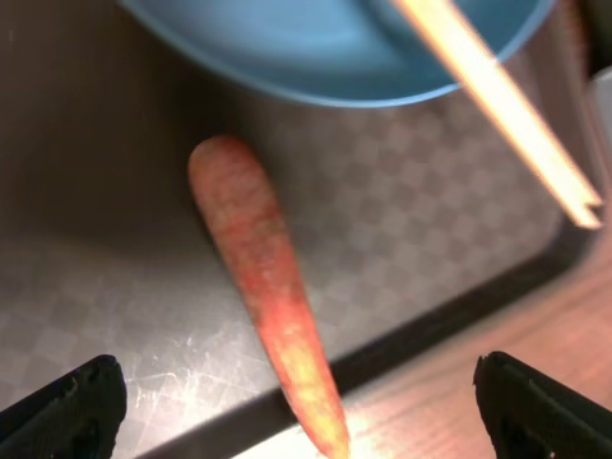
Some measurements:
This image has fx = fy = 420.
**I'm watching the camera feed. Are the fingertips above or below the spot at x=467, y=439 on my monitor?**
above

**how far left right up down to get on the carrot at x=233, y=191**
0.9 in to the left, 0.8 in up

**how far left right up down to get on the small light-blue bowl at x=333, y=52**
0.6 in to the right, 2.5 in up

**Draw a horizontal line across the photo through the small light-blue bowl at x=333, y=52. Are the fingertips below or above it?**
below

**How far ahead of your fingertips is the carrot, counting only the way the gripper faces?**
~2.6 in

